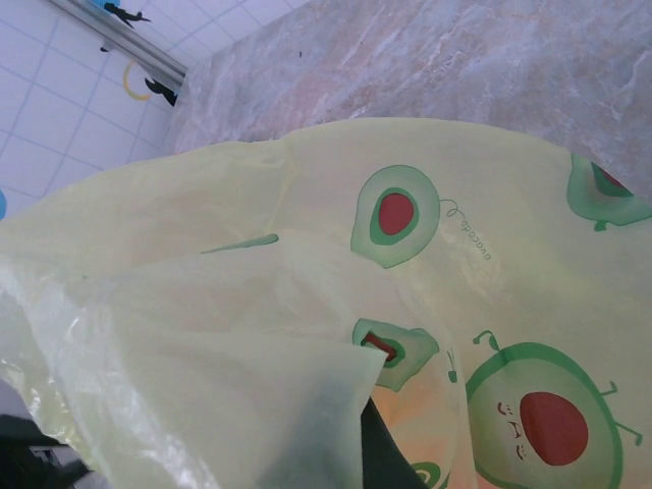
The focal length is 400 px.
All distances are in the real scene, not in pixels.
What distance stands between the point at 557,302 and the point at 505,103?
15.3 centimetres

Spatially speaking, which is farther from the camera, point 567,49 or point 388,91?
point 388,91

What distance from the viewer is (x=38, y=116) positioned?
2.131 ft

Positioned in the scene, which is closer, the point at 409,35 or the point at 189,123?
the point at 409,35

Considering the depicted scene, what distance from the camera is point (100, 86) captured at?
2.343 feet

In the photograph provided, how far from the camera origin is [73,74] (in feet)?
2.240

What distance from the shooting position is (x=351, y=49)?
43.2 cm

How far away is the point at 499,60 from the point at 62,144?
0.697 metres

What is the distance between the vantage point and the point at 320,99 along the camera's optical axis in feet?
1.445

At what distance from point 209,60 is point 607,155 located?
66.4 centimetres

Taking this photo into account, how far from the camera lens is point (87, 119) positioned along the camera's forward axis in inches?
27.58

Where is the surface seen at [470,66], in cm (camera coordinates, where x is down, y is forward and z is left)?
(-14.3, 31.8, -11.3)

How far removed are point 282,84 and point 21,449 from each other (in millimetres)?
442

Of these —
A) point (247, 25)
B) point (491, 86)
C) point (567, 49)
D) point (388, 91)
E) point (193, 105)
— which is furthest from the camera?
point (193, 105)

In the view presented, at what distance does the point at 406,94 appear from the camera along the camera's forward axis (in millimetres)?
355

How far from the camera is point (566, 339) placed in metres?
0.204

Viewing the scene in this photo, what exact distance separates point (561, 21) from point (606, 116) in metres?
0.088

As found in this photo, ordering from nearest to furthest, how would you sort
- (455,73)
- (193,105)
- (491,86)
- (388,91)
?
1. (491,86)
2. (455,73)
3. (388,91)
4. (193,105)

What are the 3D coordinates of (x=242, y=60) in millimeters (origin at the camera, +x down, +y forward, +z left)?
(-284, 610, 134)

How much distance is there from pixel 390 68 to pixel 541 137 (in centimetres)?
17.4

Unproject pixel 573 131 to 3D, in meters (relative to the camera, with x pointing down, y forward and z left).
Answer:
(-0.071, 0.249, -0.153)

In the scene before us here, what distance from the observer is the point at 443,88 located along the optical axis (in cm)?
32.9
